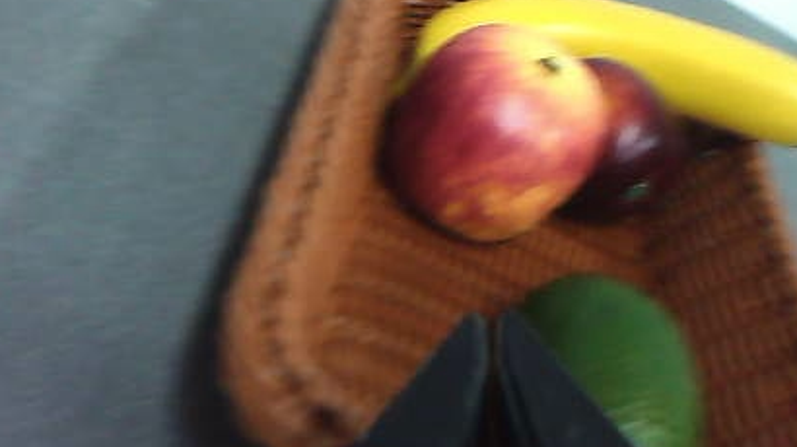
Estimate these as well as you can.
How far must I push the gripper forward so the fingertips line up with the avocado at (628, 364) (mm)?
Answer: 94
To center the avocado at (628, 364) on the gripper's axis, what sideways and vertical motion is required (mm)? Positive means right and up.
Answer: [35, -71]
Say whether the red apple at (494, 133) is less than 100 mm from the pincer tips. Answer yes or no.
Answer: no
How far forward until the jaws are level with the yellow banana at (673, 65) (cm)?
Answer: 25.7
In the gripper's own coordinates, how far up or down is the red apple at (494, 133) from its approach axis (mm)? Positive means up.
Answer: -30
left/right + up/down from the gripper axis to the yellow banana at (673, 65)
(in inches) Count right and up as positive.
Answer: [3.0, -1.4]
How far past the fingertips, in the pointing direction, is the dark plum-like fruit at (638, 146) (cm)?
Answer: 21.5
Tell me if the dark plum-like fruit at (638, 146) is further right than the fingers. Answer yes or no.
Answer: yes
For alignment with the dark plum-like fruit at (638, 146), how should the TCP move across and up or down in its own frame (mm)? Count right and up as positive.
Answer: [56, -57]
